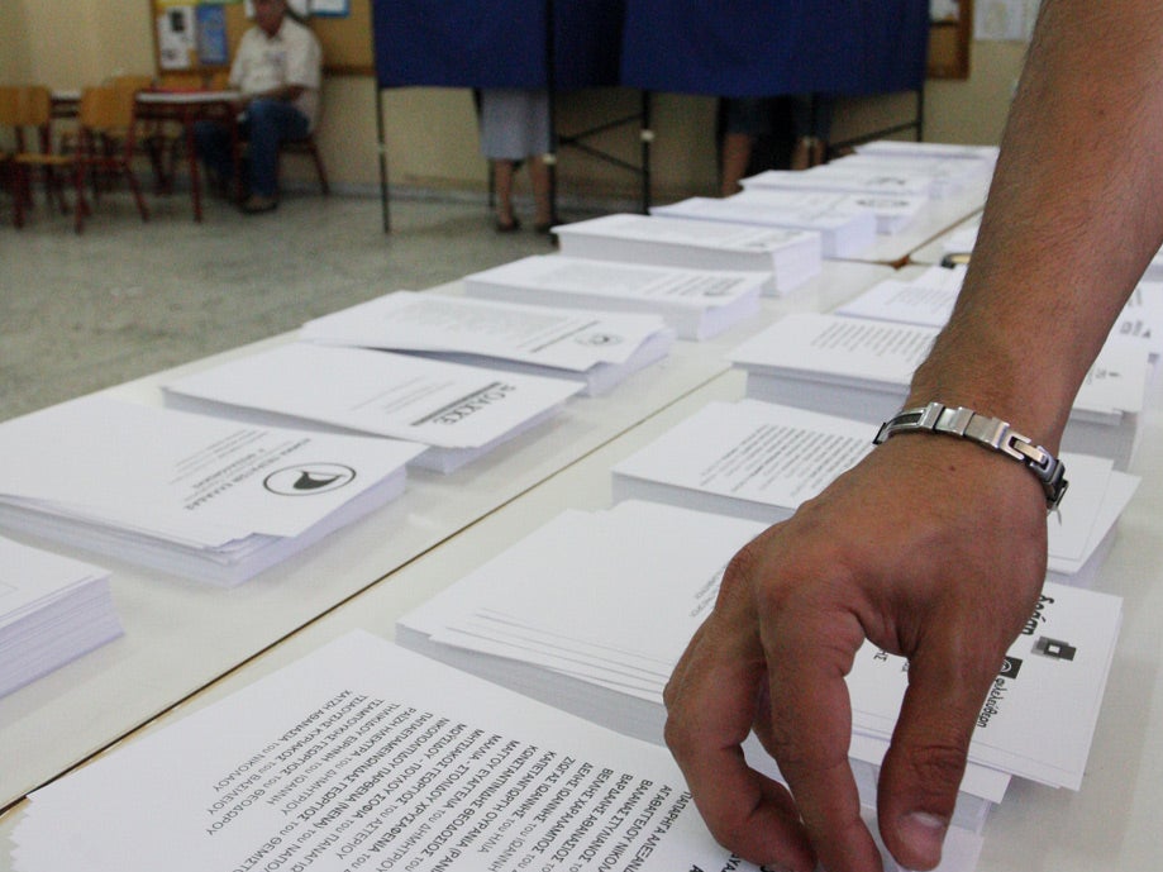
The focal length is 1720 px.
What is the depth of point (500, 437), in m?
0.82
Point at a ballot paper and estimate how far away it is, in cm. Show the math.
Pixel: (678, 594)
Endpoints: (409, 614), (1097, 697)
Size in pixels = √((1097 − 409)² + (697 − 614)²) = 693 px
Physical size ≈ 24.3 cm
Distance from the camera = focal length × physical size / size in pixels = 1720 × 24.3 / 693 = 60.3 cm
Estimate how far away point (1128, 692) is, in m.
0.59
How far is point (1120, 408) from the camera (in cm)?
79.4
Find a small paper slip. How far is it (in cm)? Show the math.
Pixel: (814, 456)
Endpoints: (624, 461), (1121, 510)
Size in pixels = √((1121 − 624)² + (510 − 461)²) = 499 px
Physical size ≈ 21.8 cm
Distance from the camera = focal length × physical size / size in pixels = 1720 × 21.8 / 499 = 75.1 cm
